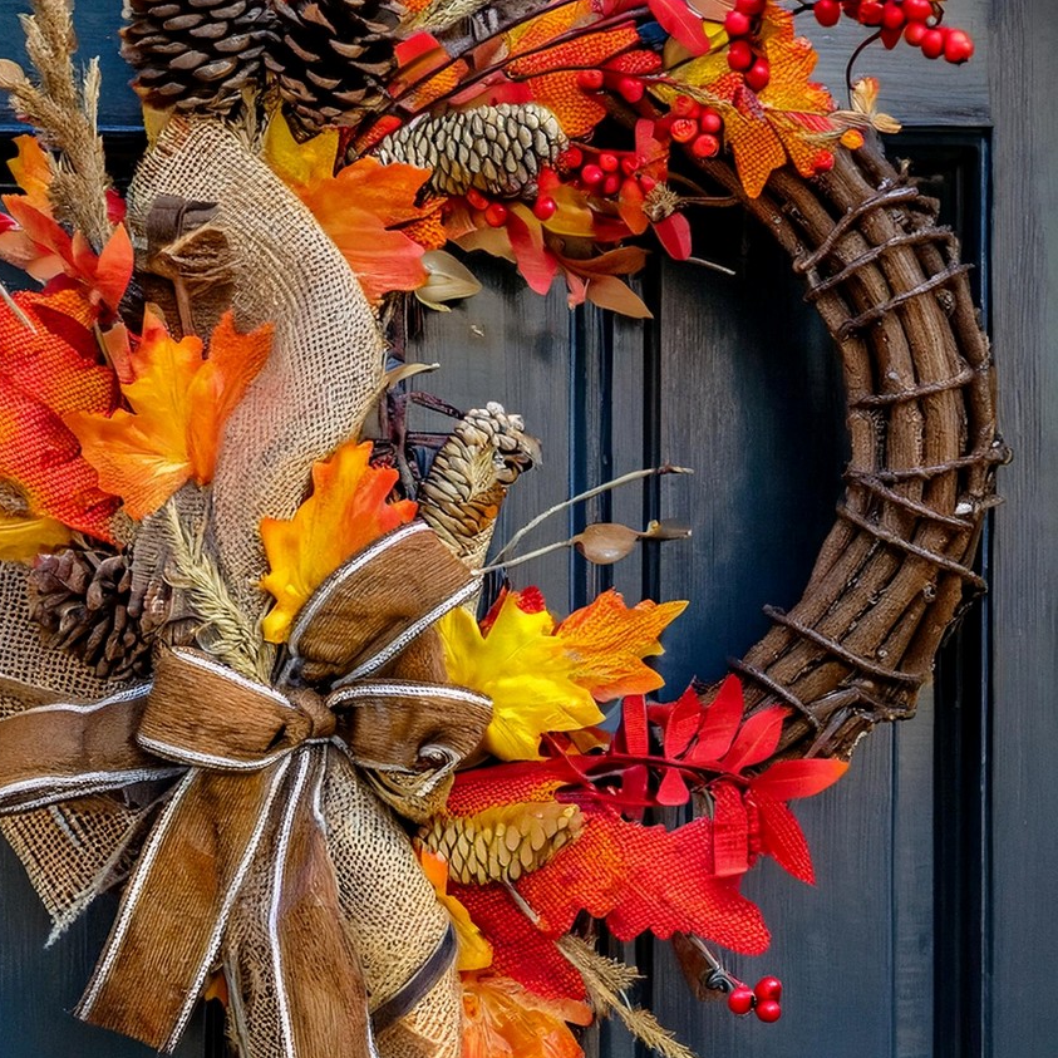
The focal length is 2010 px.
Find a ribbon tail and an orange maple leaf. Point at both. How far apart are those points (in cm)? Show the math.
Ribbon tail: at (181, 903), depth: about 71.5 cm
Orange maple leaf: at (6, 383), depth: about 72.9 cm
Difference in the image plane: about 19.7 cm
Depth difference = 72.9 - 71.5 = 1.4 cm
Total distance = sqrt(difference in the image plane^2 + depth difference^2) = sqrt(19.7^2 + 1.4^2) = 19.7 cm
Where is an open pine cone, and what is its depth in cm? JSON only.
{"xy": [195, 30], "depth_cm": 71.7}
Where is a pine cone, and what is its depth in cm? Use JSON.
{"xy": [334, 39], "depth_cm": 72.2}
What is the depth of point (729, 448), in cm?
86.0
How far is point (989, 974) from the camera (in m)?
0.844
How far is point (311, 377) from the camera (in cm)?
72.7
